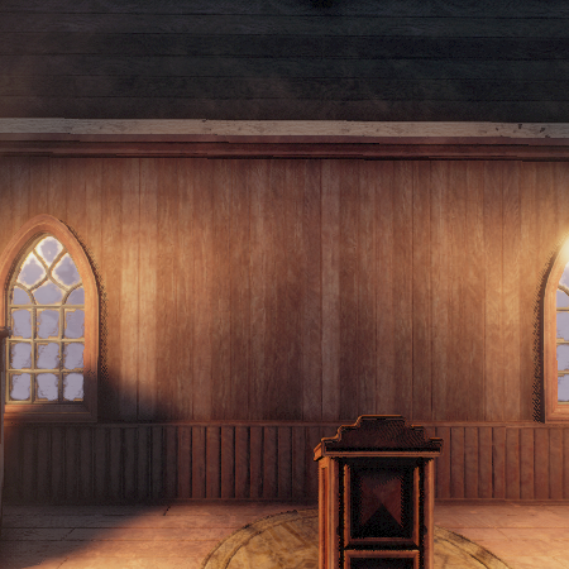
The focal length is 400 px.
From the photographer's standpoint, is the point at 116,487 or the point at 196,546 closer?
the point at 196,546

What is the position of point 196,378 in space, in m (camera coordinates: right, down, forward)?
(-0.96, 1.04, 4.32)

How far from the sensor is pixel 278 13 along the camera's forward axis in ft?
16.1

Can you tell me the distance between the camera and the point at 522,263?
4.58m

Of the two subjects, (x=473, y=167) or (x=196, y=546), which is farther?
(x=473, y=167)

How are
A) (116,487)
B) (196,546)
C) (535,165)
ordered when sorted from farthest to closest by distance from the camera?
(535,165) → (116,487) → (196,546)

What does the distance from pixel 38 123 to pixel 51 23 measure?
121cm

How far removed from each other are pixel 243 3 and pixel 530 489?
20.5 feet

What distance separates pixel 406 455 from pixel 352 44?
4510 millimetres

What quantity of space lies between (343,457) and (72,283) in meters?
19.6

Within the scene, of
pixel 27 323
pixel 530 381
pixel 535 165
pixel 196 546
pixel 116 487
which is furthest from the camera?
pixel 27 323

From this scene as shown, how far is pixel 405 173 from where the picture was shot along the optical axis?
15.3ft

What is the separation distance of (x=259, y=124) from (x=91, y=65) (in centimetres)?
203

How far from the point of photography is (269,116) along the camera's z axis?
4.75 metres

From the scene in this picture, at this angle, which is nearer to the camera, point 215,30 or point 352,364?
point 352,364

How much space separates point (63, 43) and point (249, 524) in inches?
217

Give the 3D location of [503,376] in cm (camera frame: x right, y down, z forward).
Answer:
(241, 103, 442)

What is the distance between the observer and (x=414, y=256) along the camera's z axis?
4562 millimetres

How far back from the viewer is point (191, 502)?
13.5 ft

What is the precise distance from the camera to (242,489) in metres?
4.15

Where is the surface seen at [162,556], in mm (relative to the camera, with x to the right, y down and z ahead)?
(-991, 2214, 3049)

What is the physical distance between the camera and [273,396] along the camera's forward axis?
4321 millimetres

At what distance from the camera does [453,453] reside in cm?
426
